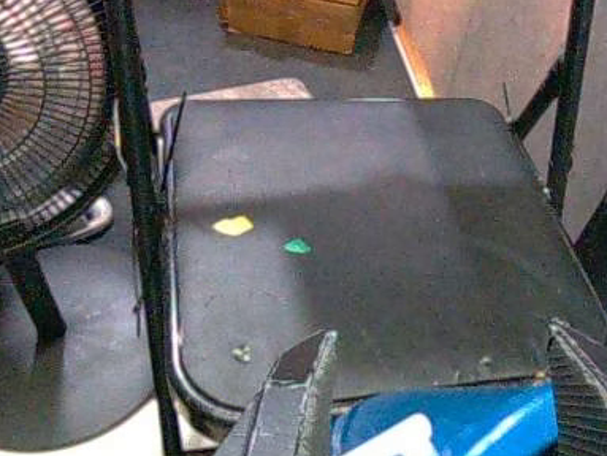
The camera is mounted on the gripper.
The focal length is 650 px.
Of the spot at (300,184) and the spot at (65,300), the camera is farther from the spot at (65,300).
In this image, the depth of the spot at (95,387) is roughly 834 mm.
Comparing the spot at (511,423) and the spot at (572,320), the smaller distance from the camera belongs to the spot at (511,423).
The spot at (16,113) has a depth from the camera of 583 mm.
